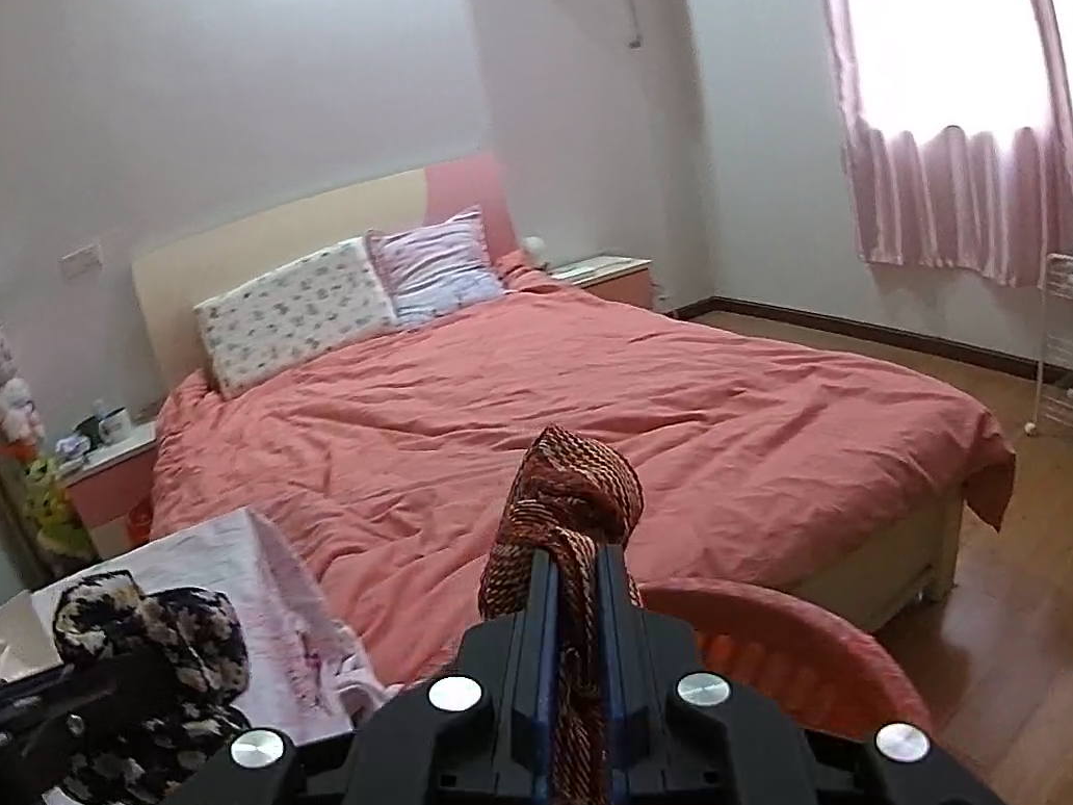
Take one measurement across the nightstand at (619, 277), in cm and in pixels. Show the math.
Actual size ≈ 37.7 cm
Opposite edges: (566, 265), (652, 285)
Size in pixels = √((652 − 566)² + (285 − 265)²) = 88 px
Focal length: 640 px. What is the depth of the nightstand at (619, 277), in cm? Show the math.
Distance = focal length × actual size ÷ size in pixels = 640 × 37.7 ÷ 88 = 274.2 cm
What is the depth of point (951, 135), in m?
1.80
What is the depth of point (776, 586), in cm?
74.8
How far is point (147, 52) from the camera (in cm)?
167.6
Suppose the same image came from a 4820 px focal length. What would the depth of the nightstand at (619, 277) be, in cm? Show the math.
Distance = focal length × actual size ÷ size in pixels = 4820 × 37.7 ÷ 88 = 2064.9 cm
